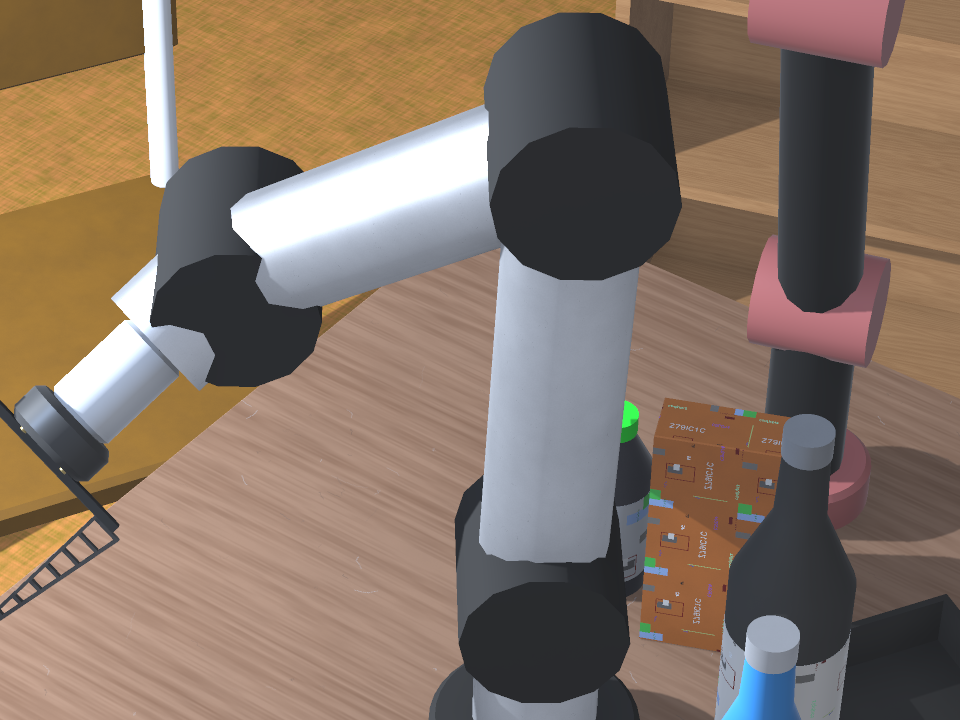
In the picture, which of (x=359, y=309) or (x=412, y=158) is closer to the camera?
(x=412, y=158)

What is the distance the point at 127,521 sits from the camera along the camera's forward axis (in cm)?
216.5

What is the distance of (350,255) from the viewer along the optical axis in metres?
1.792

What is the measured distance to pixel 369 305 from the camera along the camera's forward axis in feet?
7.741

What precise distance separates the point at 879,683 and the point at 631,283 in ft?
1.451

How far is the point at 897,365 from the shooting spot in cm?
324.4

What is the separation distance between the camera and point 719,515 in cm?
200.2

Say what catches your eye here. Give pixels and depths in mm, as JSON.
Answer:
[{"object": "bottle", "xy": [795, 577], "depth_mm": 1825}]

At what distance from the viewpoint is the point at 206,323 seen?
6.121ft

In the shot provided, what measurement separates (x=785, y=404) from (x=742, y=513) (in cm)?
15.0

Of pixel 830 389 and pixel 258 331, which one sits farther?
pixel 830 389

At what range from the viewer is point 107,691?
203.7cm

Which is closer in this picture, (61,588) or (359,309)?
(61,588)

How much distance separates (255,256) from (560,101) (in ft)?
0.872

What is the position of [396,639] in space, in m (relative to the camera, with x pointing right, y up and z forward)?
(-0.056, -0.186, 2.080)

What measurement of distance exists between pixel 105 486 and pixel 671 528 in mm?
853

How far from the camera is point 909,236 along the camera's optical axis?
10.017 ft

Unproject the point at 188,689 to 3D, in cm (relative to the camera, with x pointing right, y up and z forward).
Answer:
(-19.0, -21.5, 204.0)
